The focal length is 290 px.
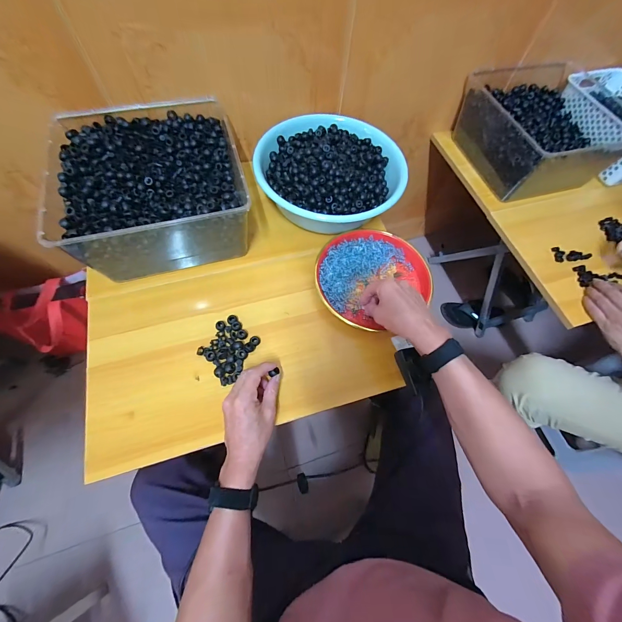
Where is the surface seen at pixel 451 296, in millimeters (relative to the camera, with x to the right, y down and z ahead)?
(533, -54, 1111)

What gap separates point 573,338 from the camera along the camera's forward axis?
0.940 m

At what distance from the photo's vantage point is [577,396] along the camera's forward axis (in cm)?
53.9

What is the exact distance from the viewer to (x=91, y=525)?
802 mm

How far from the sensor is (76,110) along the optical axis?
1.617 ft

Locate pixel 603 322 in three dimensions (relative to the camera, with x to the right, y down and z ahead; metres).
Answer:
(0.539, 0.022, 0.538)

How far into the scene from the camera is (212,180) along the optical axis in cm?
54.3

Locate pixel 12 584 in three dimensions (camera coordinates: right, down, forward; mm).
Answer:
(-699, 640, 686)

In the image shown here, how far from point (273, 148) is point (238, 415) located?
520mm

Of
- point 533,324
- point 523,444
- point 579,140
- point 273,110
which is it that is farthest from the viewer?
point 533,324

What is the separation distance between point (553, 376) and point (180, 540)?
0.725m

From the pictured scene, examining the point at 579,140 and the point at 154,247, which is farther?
the point at 579,140

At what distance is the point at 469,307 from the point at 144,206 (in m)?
1.031

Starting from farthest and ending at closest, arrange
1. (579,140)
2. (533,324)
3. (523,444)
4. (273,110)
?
(533,324), (579,140), (273,110), (523,444)

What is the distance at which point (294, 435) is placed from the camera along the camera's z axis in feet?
2.868

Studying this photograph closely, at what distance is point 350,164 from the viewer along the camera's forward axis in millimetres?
586

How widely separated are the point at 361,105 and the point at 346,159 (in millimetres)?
166

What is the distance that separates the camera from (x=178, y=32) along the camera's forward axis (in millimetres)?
469

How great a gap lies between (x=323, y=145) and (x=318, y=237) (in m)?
0.180

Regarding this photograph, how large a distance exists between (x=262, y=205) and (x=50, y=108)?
14.85 inches

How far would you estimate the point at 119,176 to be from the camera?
49.7cm

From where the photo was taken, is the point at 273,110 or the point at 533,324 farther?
the point at 533,324
